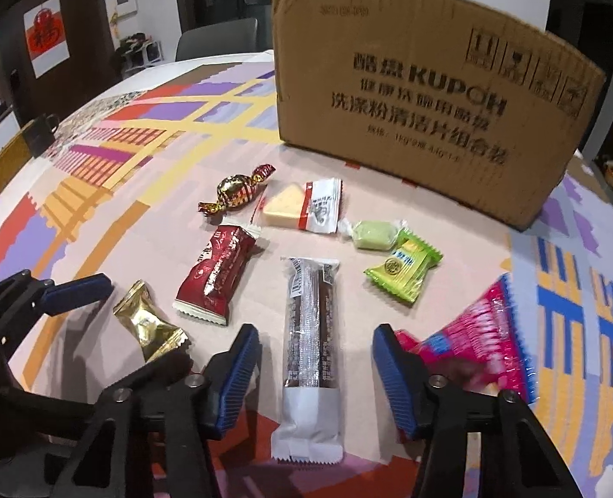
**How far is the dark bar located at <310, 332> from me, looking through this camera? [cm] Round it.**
The z-distance from the camera to the dark bar located at <310, 332> is 11 centimetres.

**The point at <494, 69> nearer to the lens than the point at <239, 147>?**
Yep

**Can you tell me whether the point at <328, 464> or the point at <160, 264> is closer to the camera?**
In this photo, of the point at <328, 464> and the point at <160, 264>, the one closer to the camera is the point at <328, 464>.

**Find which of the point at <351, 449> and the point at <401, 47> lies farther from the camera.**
Given the point at <351, 449> and the point at <401, 47>, the farther one from the lens is the point at <401, 47>.

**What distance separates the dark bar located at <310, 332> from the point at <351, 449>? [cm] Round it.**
The direct distance between the dark bar located at <310, 332> and the point at <351, 449> works out to 6 centimetres.

